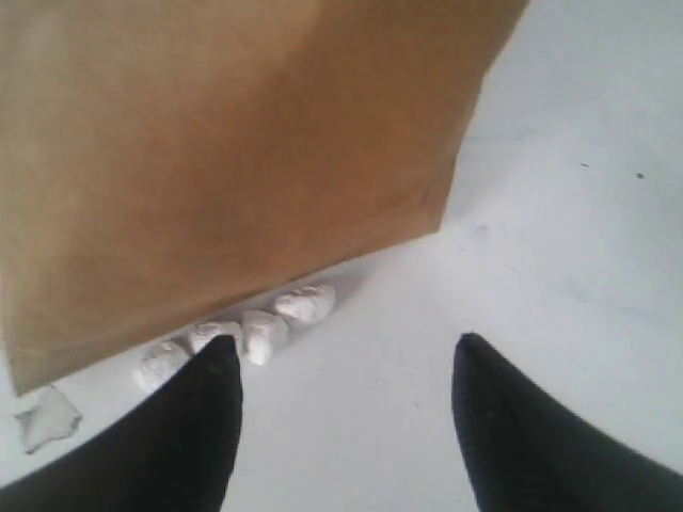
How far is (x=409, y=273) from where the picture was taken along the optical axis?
27.1cm

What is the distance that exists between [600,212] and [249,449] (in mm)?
241

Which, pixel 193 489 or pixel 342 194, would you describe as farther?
pixel 342 194

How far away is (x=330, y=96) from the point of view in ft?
0.48

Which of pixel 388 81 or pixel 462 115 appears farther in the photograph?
pixel 462 115

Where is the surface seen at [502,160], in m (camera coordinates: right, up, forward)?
(0.098, 0.044, 0.318)

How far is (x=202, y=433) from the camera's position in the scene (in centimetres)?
8.9

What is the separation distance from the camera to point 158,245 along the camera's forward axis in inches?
6.28

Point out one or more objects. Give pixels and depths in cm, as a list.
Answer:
- flat scrap [43, 416]: 21.2 cm

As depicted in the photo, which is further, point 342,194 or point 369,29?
point 342,194

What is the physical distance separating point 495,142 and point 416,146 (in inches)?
6.45

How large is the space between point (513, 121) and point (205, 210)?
0.24 meters

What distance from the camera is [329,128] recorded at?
153 mm

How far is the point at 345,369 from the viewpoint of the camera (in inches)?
9.60

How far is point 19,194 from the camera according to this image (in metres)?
0.14

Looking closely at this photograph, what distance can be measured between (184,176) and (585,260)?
0.24 m

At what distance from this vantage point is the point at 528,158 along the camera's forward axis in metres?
0.32

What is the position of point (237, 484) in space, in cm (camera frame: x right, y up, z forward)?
(-4.2, -10.3, 21.6)
